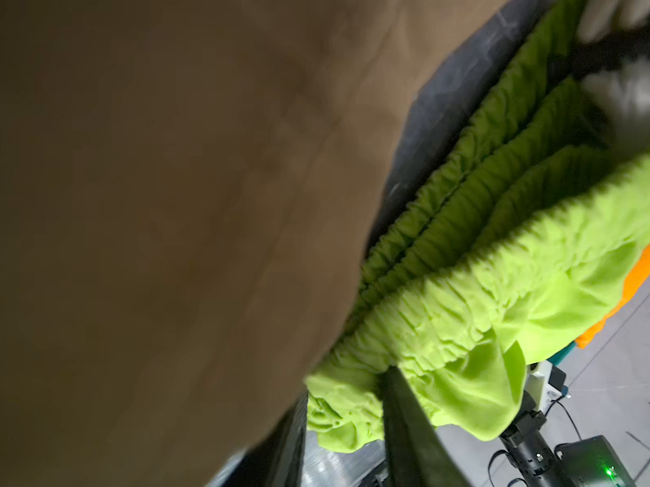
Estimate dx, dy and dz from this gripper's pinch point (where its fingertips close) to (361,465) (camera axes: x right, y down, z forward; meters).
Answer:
(0.047, 0.245, 0.297)

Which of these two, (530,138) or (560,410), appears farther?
(560,410)

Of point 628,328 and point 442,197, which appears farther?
point 628,328

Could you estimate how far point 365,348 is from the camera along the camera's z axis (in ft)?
0.297

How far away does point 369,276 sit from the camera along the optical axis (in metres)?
0.098

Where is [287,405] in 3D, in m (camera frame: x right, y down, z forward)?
(-0.010, 0.043, 0.080)

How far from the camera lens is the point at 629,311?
0.622 m

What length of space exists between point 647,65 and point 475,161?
0.043 meters

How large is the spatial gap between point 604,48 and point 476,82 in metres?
0.032

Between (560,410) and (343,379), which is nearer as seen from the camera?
(343,379)

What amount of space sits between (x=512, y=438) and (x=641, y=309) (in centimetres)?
53.9

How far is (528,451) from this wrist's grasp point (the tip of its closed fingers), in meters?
0.495

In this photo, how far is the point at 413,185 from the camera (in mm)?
88

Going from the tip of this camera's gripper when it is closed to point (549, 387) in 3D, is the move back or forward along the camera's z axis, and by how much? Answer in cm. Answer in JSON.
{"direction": "forward", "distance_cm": 33.4}

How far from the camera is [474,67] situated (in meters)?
0.070

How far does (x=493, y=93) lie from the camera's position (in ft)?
0.263

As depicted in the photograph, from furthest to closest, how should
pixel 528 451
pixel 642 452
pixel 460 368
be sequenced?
1. pixel 642 452
2. pixel 528 451
3. pixel 460 368

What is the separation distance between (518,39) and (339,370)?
0.111 m

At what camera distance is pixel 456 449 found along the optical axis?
0.770 metres

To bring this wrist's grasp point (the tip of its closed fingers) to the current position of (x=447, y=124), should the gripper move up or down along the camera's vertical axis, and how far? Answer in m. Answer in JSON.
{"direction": "up", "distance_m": 0.081}

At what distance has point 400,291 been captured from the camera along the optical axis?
87mm

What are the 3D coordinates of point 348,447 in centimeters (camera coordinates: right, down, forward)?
(1.0, 7.9, 11.6)

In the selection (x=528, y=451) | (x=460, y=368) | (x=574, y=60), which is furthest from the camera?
(x=528, y=451)

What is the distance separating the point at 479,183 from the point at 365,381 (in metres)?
0.073

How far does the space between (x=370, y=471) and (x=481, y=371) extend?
0.517 meters

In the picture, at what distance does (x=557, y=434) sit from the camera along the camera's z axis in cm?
65.4

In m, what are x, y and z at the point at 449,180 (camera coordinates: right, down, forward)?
(0.042, -0.020, 0.089)
